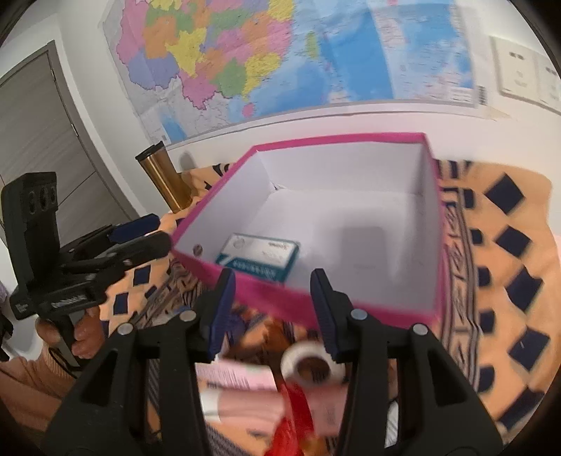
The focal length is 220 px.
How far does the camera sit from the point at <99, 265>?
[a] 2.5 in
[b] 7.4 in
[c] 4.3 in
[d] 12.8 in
c
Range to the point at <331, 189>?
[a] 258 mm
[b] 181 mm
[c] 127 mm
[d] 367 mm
d
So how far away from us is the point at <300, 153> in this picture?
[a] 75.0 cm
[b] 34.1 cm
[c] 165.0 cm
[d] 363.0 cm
b
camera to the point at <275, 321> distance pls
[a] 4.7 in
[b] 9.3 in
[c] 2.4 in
b
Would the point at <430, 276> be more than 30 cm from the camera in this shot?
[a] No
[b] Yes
a
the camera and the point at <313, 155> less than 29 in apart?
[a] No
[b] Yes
b
